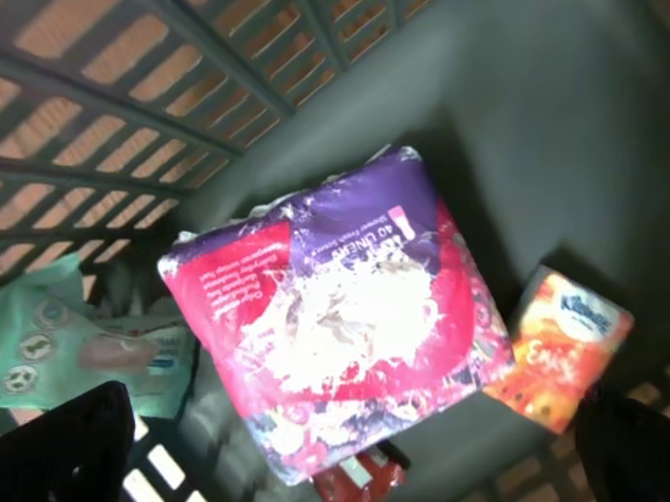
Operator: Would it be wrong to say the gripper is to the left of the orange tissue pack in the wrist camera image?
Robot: No
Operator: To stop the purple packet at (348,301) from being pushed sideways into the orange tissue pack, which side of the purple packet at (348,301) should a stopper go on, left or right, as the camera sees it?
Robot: Right
